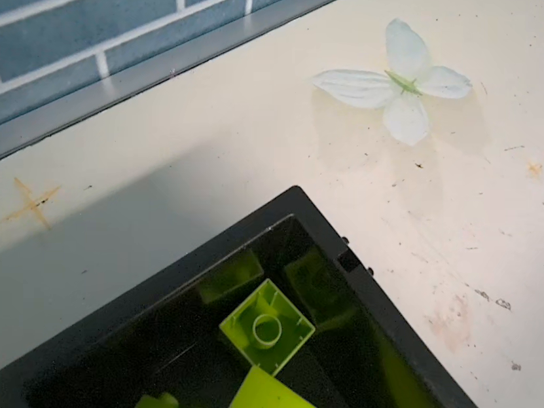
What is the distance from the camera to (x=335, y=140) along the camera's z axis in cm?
28.7

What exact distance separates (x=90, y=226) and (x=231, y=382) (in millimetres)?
107

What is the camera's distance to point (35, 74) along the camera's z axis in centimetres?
26.9

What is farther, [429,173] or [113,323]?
[429,173]

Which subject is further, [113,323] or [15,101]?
[15,101]

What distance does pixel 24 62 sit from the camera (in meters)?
0.26

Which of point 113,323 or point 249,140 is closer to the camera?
point 113,323

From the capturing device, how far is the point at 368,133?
0.963 feet

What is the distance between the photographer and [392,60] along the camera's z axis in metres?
0.33

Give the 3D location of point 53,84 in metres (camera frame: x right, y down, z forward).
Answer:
(-0.140, -0.071, 0.283)

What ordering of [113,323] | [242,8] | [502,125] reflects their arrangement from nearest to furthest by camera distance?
[113,323], [502,125], [242,8]

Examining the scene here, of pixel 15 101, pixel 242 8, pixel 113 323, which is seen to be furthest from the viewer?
pixel 242 8

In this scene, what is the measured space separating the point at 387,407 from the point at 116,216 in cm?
16.3

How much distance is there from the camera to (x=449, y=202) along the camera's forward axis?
278 mm

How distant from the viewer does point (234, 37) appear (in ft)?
1.11

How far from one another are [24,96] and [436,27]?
1.004ft

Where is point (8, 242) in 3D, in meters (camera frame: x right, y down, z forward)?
(-0.135, 0.018, 0.228)

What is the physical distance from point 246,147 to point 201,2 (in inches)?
4.49

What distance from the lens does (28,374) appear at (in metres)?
0.13

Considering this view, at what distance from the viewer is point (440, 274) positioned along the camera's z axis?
0.25m

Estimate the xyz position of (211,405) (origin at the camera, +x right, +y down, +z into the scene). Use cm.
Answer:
(-2.8, 8.6, 20.4)

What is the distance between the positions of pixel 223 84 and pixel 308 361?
0.17m

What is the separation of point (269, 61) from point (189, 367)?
197mm
